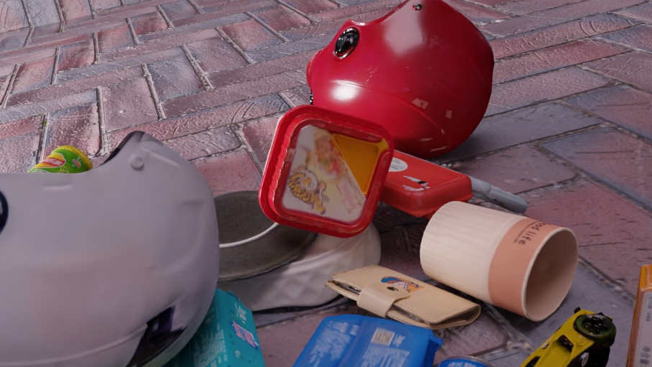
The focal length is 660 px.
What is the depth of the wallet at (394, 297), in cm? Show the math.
Endpoints: (334, 274), (467, 324)
Actual size ≈ 12.8 cm
Size in pixels = sqrt((467 - 334)^2 + (324 - 274)^2) = 142 px
Depth = focal length * actual size / size in pixels = 660 * 12.8 / 142 = 59.5 cm
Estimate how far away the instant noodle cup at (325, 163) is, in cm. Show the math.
Endpoints: (341, 113), (306, 230)
Actual size ≈ 12.3 cm
Size in pixels = sqrt((341 - 306)^2 + (230 - 113)^2) = 122 px
Depth = focal length * actual size / size in pixels = 660 * 12.3 / 122 = 66.5 cm
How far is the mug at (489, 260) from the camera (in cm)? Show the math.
Endpoints: (426, 226), (571, 283)
Actual size ≈ 14.1 cm
Size in pixels = sqrt((571 - 426)^2 + (283 - 226)^2) = 156 px
Depth = focal length * actual size / size in pixels = 660 * 14.1 / 156 = 59.7 cm
